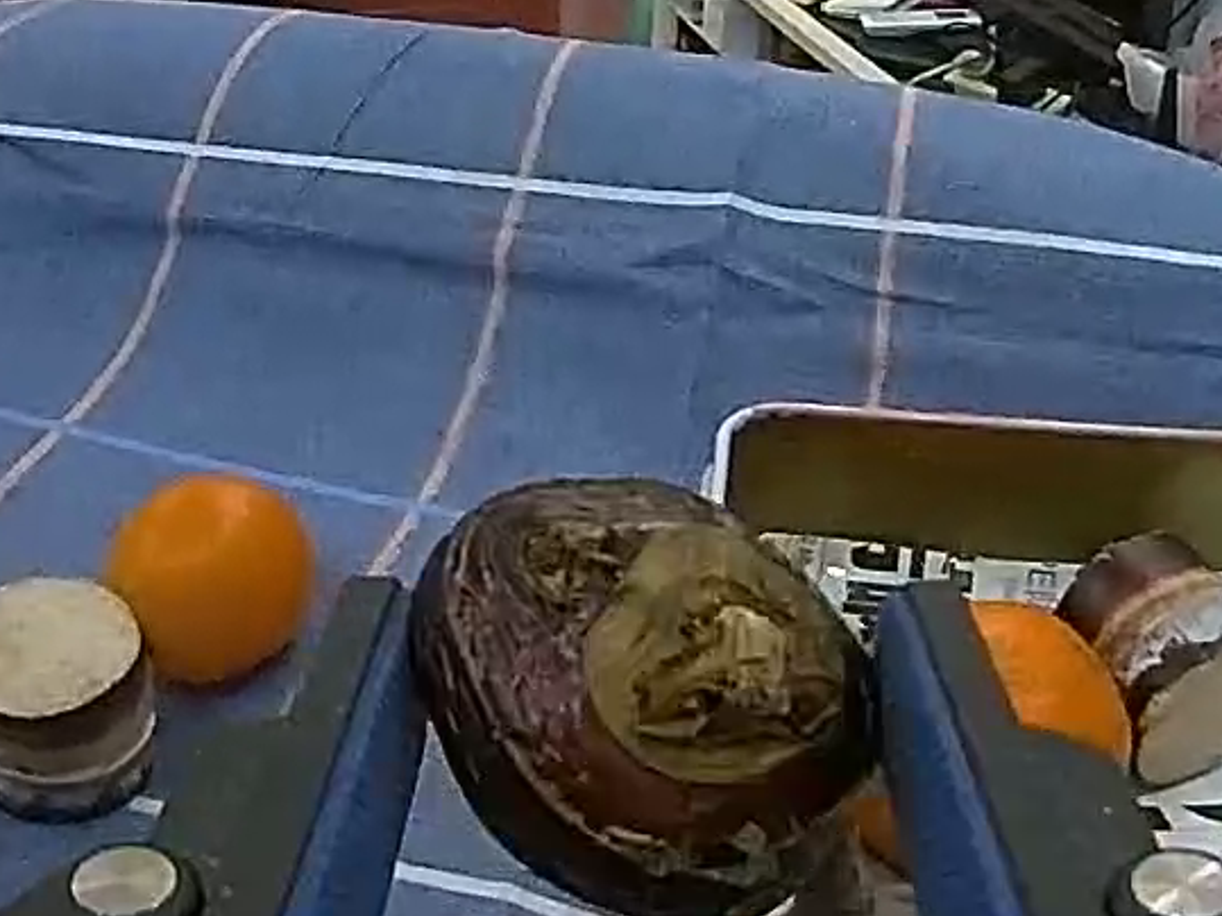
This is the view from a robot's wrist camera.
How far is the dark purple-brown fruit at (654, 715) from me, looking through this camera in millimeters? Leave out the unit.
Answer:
102
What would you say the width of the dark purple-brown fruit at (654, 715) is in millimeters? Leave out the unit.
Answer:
40
